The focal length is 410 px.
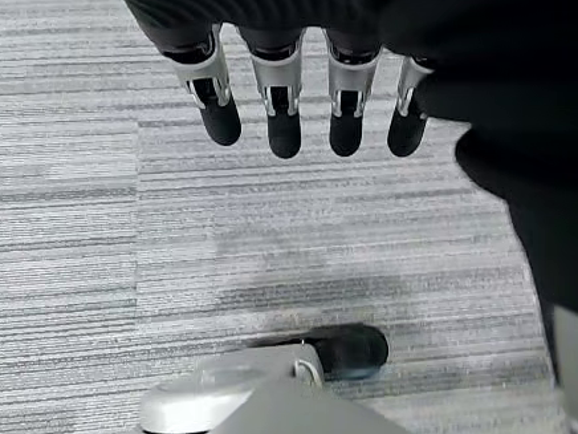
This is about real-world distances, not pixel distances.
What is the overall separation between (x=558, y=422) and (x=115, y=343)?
575 millimetres

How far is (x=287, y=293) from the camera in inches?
21.64

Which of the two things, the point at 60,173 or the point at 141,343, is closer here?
the point at 141,343

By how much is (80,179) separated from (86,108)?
0.366 ft

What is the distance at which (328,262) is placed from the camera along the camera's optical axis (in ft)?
1.850

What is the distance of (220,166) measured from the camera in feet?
1.971

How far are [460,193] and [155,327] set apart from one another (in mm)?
464

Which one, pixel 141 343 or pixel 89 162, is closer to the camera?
pixel 141 343

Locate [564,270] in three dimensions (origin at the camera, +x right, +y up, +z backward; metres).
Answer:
(0.046, -0.009, -0.067)

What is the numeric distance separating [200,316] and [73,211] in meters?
0.226

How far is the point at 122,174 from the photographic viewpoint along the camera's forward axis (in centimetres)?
59.4

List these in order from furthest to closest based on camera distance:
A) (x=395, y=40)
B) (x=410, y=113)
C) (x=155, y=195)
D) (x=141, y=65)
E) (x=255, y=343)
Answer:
1. (x=141, y=65)
2. (x=155, y=195)
3. (x=255, y=343)
4. (x=410, y=113)
5. (x=395, y=40)

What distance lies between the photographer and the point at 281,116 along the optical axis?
0.179 m

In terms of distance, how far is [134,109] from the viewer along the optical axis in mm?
625

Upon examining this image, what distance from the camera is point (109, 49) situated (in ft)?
2.151

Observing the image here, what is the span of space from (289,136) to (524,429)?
532 millimetres

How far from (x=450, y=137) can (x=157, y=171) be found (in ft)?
1.436

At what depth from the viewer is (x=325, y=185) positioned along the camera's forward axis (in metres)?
0.599

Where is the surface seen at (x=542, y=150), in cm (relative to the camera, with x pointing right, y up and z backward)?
(3.8, 1.0, -6.1)

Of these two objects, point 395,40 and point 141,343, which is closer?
point 395,40

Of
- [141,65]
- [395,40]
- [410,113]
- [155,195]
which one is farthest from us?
[141,65]

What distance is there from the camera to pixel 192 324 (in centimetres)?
53.6

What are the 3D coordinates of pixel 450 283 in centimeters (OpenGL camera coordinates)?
(22.3, -9.2, -56.0)
